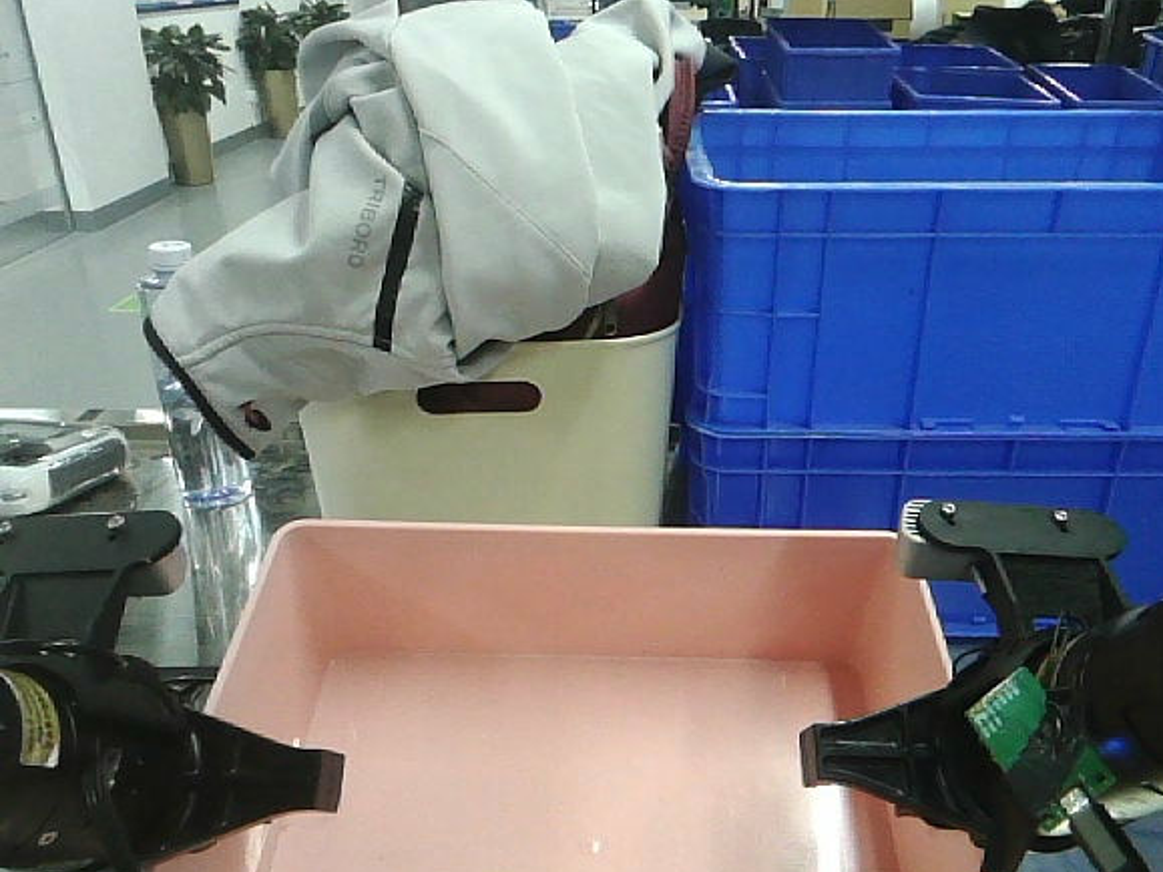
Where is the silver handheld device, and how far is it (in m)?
(43, 463), 0.838 m
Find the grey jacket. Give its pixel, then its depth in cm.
(456, 181), 48.2 cm
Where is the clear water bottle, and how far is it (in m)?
(205, 455), 0.874 m
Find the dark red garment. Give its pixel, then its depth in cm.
(655, 308), 63.8 cm
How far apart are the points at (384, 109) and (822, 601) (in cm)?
33.8
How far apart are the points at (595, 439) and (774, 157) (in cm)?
37.0
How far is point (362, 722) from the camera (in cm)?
52.7
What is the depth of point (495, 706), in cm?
53.8
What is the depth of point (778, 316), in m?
0.610
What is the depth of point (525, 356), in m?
0.606
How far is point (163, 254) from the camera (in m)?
0.813
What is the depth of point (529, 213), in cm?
50.0
